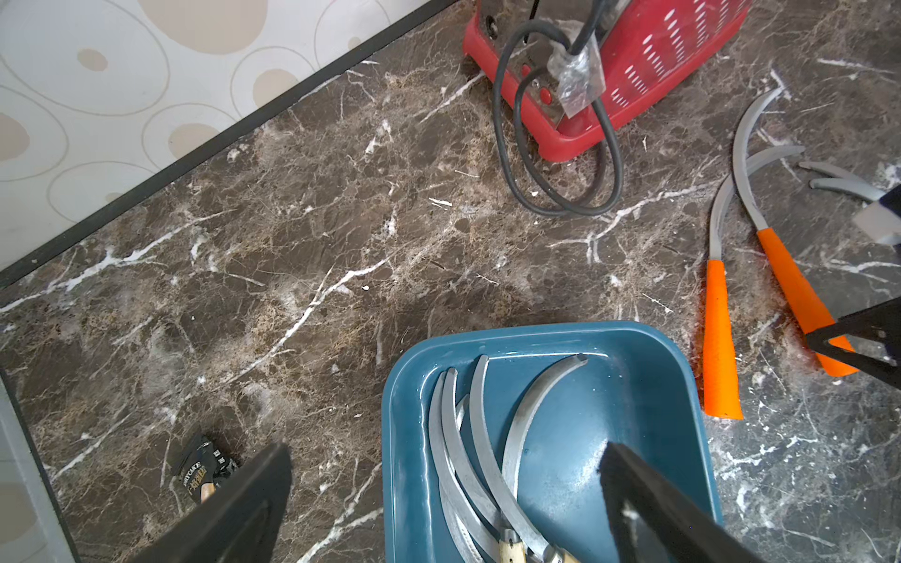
gap fingertips the dark teal tray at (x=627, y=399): 28 centimetres
